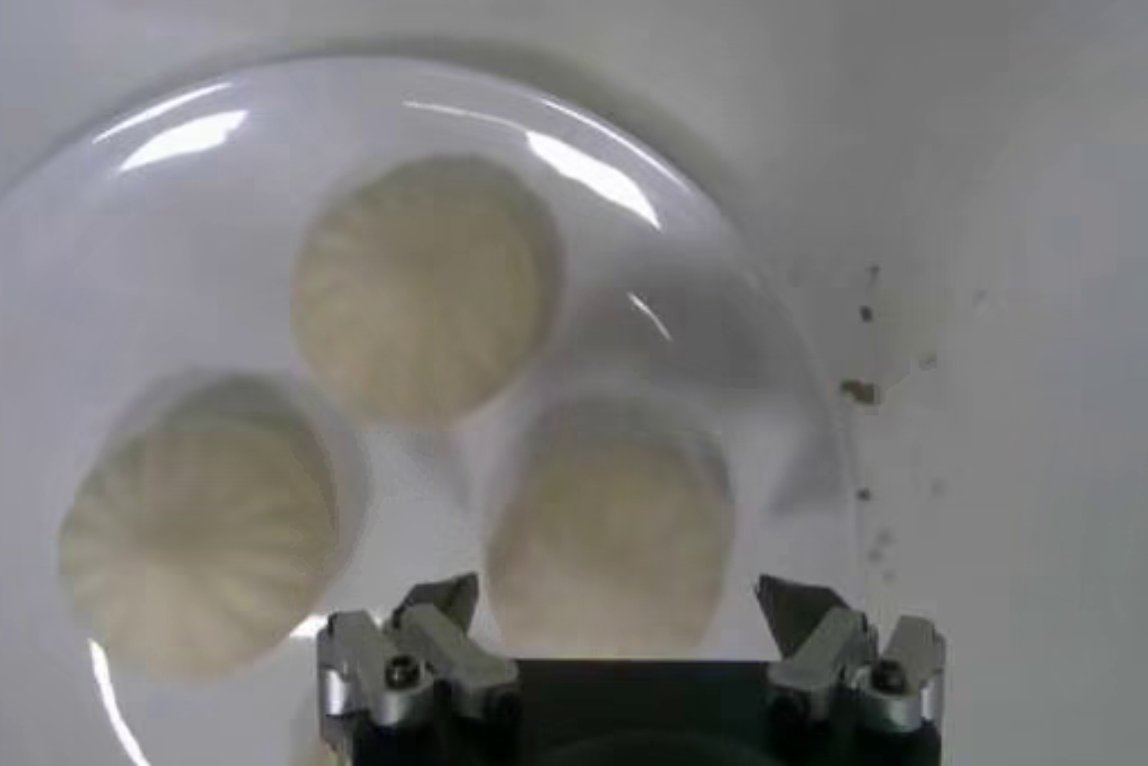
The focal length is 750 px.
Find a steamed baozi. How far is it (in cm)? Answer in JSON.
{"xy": [607, 526], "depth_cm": 25.8}
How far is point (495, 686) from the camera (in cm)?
14.6
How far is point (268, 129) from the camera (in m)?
0.241
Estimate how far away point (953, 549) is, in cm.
27.9
